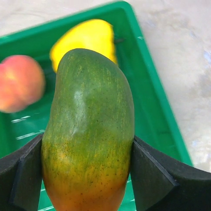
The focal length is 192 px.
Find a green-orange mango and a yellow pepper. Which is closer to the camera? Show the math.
Green-orange mango: pixel (89, 127), depth ≈ 10.6 cm
Yellow pepper: pixel (89, 37), depth ≈ 23.7 cm
Comparison: 10.6 < 23.7
Answer: green-orange mango
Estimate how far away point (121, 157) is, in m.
0.114
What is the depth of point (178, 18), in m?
0.316
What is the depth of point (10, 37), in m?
0.250
